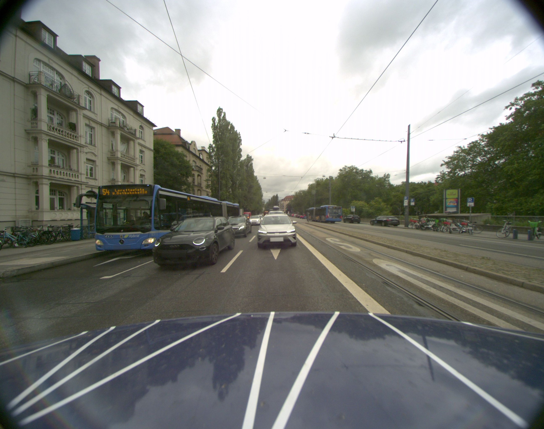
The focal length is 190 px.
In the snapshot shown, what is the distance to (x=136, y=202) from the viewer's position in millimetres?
7532

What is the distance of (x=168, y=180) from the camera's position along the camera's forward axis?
33.3 meters

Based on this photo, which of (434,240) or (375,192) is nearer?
(434,240)

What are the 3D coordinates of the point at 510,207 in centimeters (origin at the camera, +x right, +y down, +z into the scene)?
(3848, -141, 3098)

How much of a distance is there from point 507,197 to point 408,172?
2716 cm

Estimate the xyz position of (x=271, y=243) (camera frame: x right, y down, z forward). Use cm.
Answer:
(-5, 110, 794)

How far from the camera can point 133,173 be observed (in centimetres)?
2752

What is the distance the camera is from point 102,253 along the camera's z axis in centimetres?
737

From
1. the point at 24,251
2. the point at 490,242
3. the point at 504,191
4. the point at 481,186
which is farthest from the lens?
the point at 481,186

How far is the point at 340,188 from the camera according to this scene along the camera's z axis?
66.3m

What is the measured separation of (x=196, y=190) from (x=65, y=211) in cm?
2897

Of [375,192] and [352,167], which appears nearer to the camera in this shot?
[375,192]

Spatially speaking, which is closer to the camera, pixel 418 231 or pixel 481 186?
pixel 418 231

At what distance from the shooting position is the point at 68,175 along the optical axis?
1790 centimetres

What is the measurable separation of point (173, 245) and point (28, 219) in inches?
807

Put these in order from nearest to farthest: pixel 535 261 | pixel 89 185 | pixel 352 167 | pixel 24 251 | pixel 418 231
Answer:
pixel 535 261, pixel 24 251, pixel 418 231, pixel 89 185, pixel 352 167

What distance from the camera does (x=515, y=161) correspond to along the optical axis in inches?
1232

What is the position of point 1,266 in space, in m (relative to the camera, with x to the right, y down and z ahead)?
(-9.31, 1.72, 6.56)

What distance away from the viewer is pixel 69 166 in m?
19.0

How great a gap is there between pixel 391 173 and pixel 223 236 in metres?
71.7

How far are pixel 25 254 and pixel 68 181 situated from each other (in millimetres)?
12437

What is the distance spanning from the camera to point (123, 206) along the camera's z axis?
7.64 meters

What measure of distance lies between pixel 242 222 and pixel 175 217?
6237 millimetres
